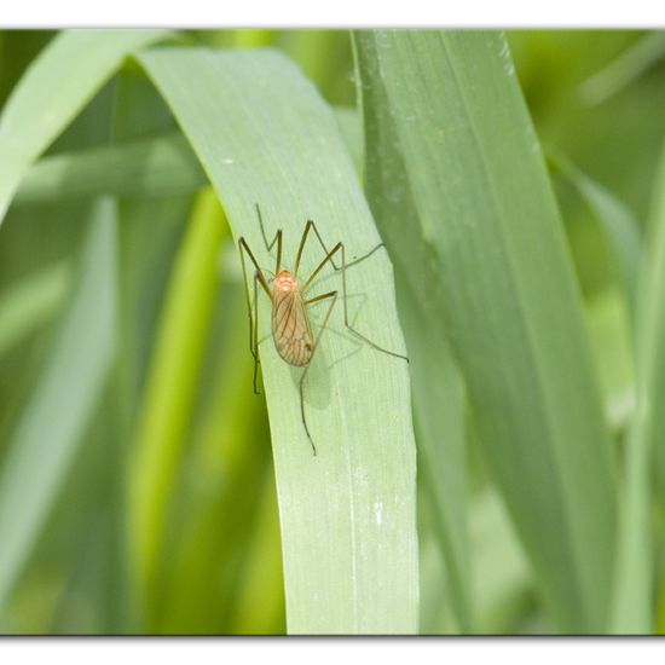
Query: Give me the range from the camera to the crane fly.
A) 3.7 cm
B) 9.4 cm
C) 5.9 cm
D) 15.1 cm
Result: D
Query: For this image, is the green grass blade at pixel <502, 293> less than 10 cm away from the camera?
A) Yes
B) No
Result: B
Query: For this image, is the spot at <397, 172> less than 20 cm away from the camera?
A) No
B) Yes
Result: B
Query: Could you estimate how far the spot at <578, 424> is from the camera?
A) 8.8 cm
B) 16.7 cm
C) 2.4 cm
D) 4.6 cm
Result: B
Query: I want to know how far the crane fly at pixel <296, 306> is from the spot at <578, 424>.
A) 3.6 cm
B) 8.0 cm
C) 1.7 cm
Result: A
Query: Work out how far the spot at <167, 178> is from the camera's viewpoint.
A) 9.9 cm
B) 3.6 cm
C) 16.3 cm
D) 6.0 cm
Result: C
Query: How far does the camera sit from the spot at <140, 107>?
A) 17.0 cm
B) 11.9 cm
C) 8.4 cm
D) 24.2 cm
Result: A
